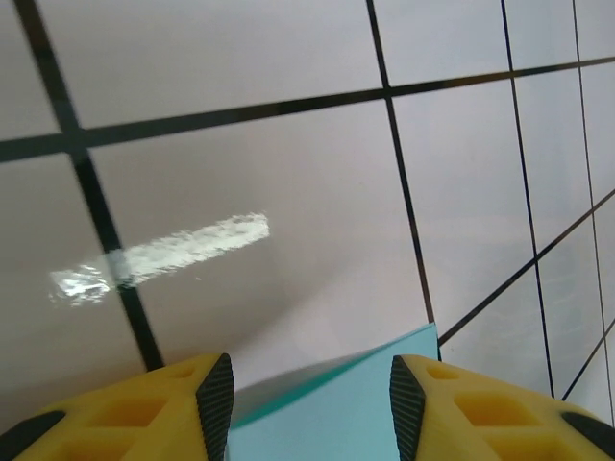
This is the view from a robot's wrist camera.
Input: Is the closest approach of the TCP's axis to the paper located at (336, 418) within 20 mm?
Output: No
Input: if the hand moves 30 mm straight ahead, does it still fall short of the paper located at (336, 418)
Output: No
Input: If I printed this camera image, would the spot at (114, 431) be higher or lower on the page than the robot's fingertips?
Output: Lower
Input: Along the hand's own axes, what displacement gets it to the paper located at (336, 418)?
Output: 8 mm to the right; 35 mm down; 13 mm forward
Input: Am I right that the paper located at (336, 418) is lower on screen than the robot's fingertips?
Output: Yes
